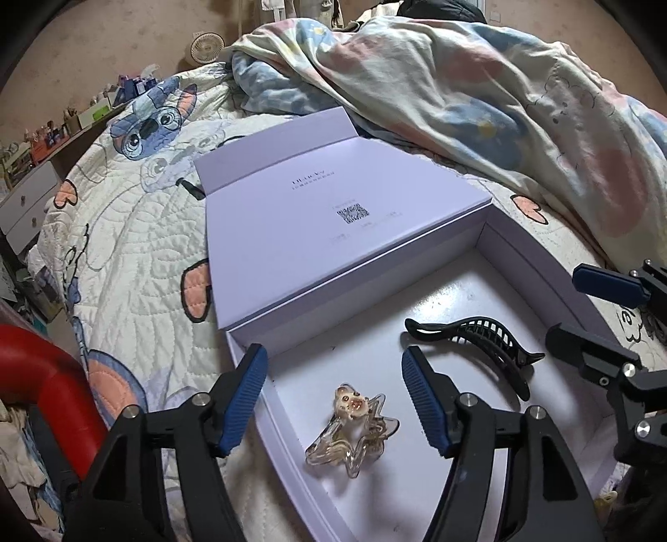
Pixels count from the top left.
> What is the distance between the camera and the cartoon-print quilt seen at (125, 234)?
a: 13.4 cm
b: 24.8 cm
b
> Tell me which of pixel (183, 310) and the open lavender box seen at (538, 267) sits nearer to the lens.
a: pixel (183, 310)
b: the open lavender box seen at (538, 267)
b
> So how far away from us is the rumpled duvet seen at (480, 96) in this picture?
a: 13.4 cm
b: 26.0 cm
b
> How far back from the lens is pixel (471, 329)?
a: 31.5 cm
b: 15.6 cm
b
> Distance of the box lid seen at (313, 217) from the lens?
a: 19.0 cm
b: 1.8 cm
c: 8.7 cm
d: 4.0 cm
a
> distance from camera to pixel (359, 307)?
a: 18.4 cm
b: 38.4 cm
a
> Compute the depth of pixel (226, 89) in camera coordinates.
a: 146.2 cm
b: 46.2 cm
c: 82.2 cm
b
